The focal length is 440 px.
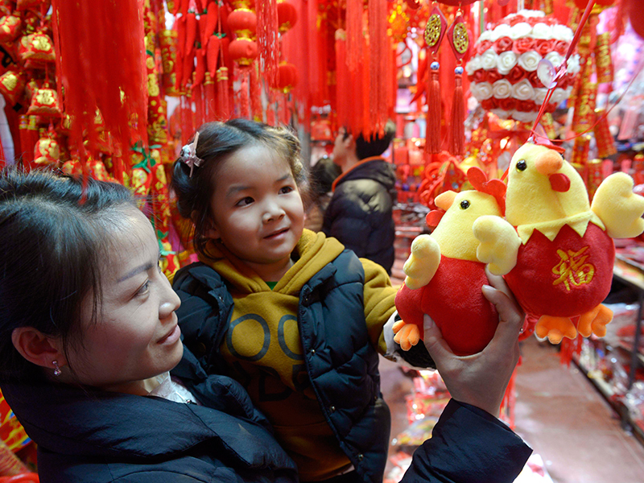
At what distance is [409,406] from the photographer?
187cm

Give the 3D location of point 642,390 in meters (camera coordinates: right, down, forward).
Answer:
(1.27, 0.59, 1.78)

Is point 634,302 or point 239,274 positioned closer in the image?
point 239,274

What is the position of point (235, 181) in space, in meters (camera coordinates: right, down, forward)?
(-0.15, -0.10, 0.76)

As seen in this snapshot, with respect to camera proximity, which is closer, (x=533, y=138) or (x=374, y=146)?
(x=533, y=138)

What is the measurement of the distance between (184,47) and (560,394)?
2147 mm

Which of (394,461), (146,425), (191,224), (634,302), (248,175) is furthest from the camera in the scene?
(634,302)

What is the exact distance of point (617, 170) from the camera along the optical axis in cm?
212

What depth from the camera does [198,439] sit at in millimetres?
531

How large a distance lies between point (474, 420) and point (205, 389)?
39 cm

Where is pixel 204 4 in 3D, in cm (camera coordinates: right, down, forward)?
(-32, -65, 119)

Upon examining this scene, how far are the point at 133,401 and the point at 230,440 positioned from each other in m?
0.13

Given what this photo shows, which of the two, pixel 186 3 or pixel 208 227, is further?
pixel 186 3

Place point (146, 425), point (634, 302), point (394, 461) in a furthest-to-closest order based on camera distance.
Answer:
point (634, 302) > point (394, 461) > point (146, 425)

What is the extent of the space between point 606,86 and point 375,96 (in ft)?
1.81

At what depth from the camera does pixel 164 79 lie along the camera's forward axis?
123 cm

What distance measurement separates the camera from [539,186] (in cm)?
50

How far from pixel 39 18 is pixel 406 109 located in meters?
2.32

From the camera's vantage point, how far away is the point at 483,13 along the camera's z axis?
1.09 meters

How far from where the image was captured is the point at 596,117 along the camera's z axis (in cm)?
111

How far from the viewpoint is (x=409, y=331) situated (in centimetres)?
59

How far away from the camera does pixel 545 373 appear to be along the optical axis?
228 centimetres

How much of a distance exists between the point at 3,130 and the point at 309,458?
1005mm
